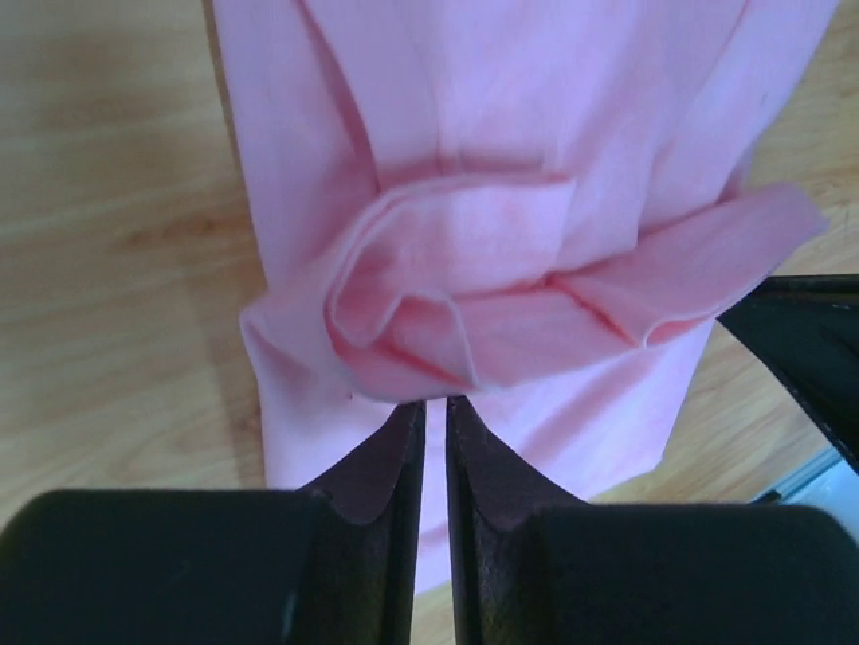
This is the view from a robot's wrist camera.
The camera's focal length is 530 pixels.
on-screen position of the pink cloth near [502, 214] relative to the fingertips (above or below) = above
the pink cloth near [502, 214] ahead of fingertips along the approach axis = 3.3 centimeters
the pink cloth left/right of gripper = right
